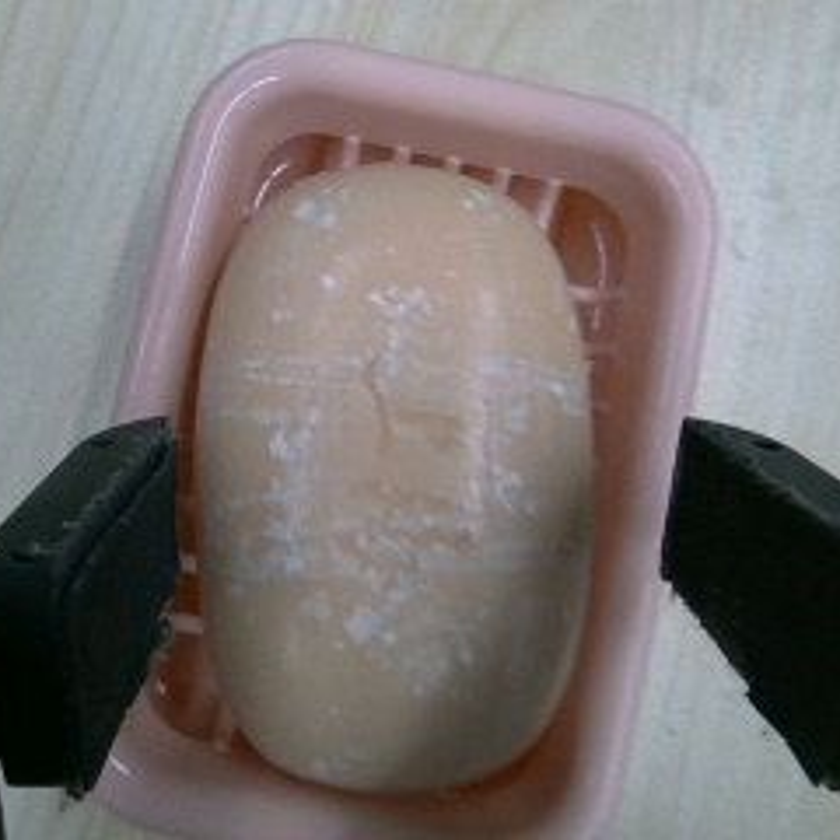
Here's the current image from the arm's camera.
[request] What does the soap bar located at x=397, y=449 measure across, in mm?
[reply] The soap bar located at x=397, y=449: about 56 mm.
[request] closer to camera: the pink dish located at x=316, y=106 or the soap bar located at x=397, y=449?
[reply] Looks like the soap bar.
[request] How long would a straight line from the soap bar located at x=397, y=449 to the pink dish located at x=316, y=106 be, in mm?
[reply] The distance is about 64 mm.
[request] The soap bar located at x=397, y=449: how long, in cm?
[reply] Around 9.0 cm long.
